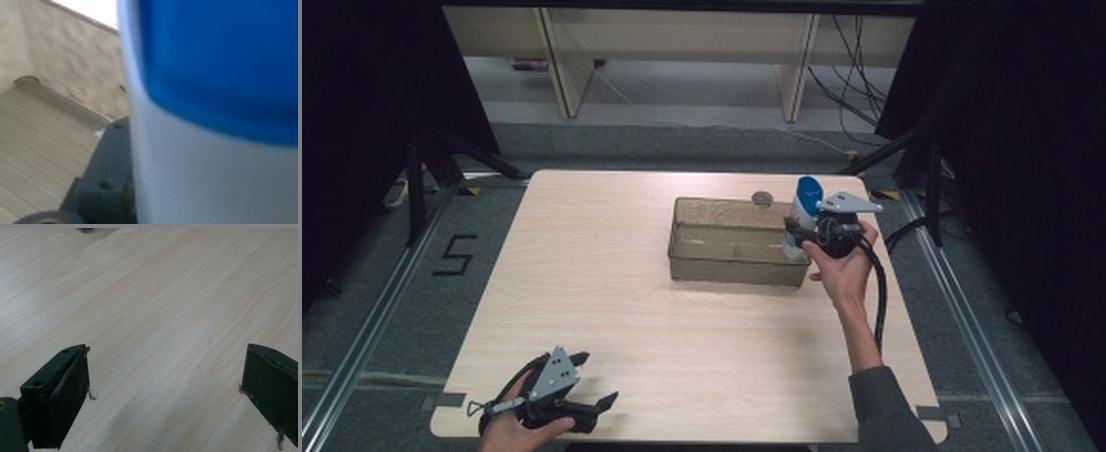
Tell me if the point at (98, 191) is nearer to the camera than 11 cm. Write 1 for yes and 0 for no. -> 1
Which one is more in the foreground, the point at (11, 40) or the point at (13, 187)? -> point at (13, 187)
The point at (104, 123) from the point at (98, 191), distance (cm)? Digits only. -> 24.5
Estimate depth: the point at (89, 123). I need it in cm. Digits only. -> 32.1
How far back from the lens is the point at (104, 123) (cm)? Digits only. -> 32.1
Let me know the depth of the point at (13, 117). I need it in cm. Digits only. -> 32.5
